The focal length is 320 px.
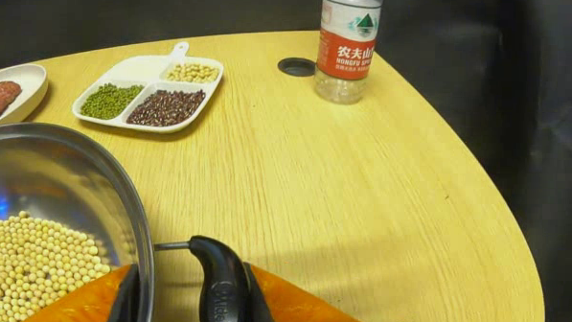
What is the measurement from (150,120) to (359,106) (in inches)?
9.30

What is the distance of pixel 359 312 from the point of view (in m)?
0.176

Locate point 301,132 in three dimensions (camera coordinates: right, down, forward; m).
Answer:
(0.016, -0.032, 0.310)

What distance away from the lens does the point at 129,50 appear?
45.1 cm

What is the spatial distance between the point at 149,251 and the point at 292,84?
0.316 meters

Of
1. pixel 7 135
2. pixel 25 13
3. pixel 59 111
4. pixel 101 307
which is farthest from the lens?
pixel 25 13

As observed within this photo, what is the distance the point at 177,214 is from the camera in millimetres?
225

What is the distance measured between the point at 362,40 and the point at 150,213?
0.908ft

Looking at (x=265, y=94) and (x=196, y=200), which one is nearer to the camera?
(x=196, y=200)

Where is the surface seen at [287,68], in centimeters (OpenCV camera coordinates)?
(0.8, -14.5, 41.8)

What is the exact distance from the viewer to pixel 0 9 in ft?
1.087

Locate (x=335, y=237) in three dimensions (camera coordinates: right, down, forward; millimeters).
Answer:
(39, 62, 220)

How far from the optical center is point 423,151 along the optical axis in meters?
0.299

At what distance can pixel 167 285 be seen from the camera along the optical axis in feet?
0.586

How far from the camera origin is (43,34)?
0.410 metres

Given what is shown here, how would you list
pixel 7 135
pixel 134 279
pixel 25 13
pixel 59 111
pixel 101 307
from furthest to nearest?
1. pixel 25 13
2. pixel 59 111
3. pixel 7 135
4. pixel 134 279
5. pixel 101 307

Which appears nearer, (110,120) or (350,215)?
(350,215)

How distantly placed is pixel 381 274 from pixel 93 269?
194 mm

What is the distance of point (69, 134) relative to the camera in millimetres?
160

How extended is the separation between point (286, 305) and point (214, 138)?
21.9cm

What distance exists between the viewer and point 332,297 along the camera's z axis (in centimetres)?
18.4

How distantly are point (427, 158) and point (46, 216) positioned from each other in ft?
1.135

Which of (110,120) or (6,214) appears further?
(110,120)
